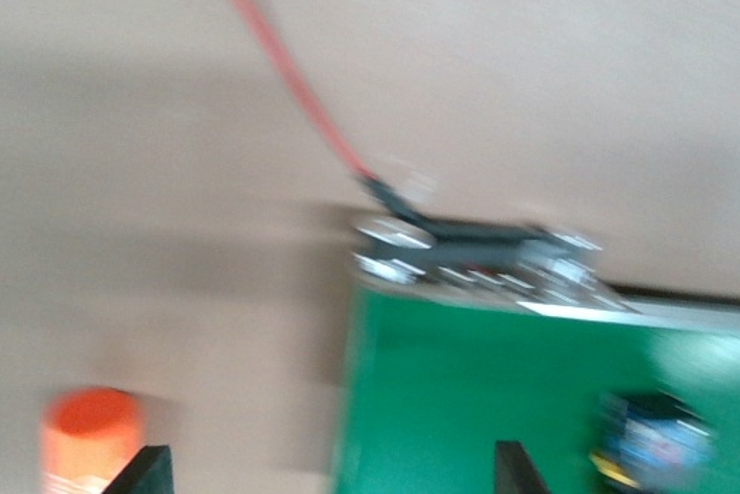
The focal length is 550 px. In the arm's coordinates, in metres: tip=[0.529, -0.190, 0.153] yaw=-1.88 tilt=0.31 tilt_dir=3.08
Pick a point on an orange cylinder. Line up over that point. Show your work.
Orange cylinder: pixel (92, 429)
Where the gripper would land: (329, 252)
Error right in the picture ~ -0.135 m
Error up in the picture ~ -0.082 m
Picture right, in the arm's axes = (cos(yaw), sin(yaw)) = (cos(-1.88), sin(-1.88)) = (-0.304, -0.953)
Picture up, in the arm's axes = (-sin(yaw), cos(yaw)) = (0.953, -0.304)
Move = error right * picture right + error up * picture up = -0.135 * (-0.304, -0.953) + (-0.082) * (0.953, -0.304) = (-0.037, 0.154) m
Target = tip + move = (0.529, -0.190) + (-0.037, 0.154) = (0.492, -0.036) m
Distance to move = sqrt((-0.037)**2 + 0.154**2) = 0.158 m
Lined up before the move (within 0.02 m)? 0.158 >= 0.02, so no
